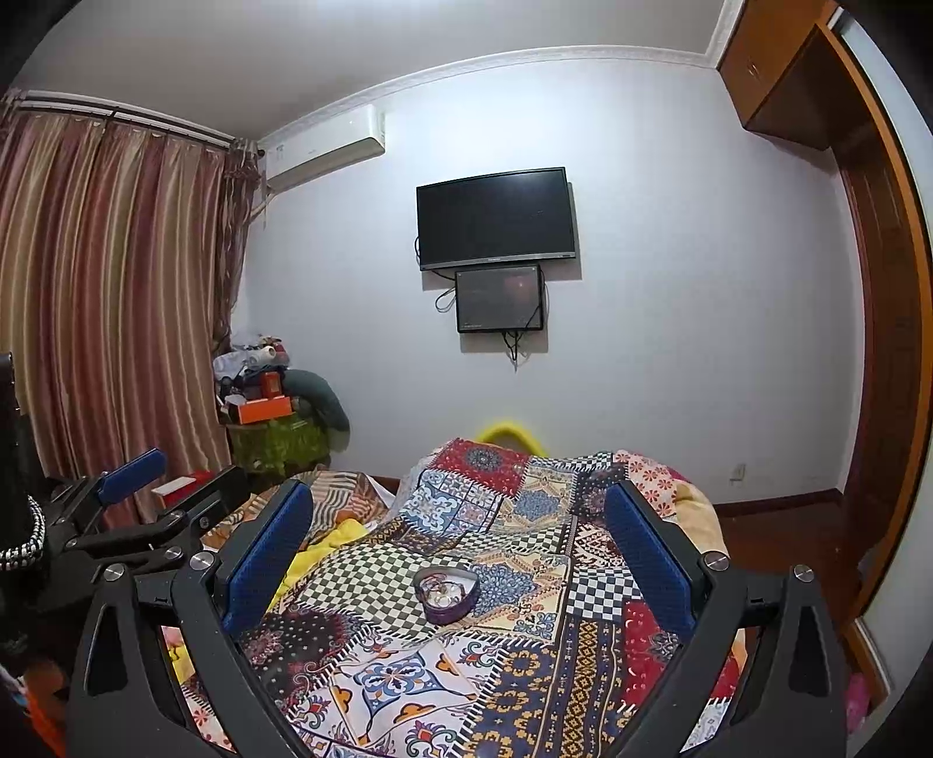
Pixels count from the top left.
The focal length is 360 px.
> 0.21 m wide hole, the smaller screen at pixel (500,299) pass or not
no
> How far apart, point to point, are the smaller screen at pixel (500,299) and the dark TV at pixel (495,220)? Use m.
0.37 m
> Can you tell how far the smaller screen at pixel (500,299) is from the camera? Use m.
1.56 m
